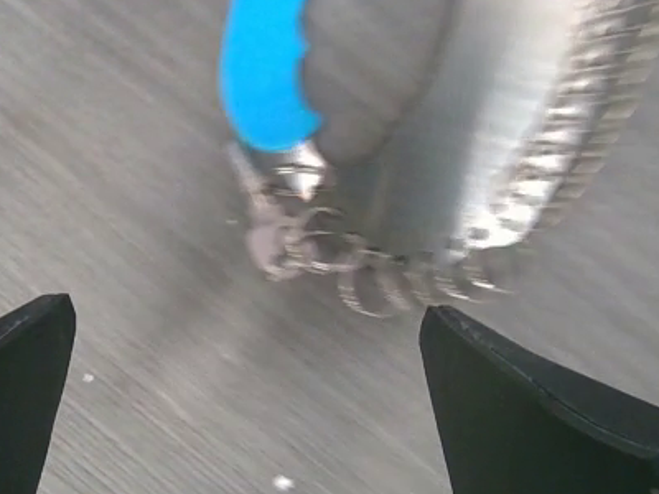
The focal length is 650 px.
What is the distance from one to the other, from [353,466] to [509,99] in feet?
0.45

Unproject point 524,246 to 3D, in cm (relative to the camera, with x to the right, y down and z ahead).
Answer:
(6.5, 0.0, 22.7)

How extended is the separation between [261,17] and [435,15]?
58 mm

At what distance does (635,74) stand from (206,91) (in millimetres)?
142

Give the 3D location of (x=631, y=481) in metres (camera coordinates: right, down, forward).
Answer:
(0.032, 0.025, 0.072)

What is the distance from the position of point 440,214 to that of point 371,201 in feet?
0.08

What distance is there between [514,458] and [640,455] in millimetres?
33

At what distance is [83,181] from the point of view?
0.723ft

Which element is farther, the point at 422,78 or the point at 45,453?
the point at 422,78

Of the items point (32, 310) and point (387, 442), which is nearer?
point (32, 310)

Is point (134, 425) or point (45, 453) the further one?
point (134, 425)

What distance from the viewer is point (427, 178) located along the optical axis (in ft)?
0.73

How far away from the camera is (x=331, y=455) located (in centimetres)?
23.2

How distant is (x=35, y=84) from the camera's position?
0.712 feet

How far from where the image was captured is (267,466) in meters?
0.23

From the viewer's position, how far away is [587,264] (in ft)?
0.75

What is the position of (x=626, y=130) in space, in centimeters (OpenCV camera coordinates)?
(9.7, -3.8, 22.4)

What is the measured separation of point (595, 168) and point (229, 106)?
4.89 inches

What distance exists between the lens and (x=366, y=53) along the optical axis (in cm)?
21.9

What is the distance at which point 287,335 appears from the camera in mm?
228

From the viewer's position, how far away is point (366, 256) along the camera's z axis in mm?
226
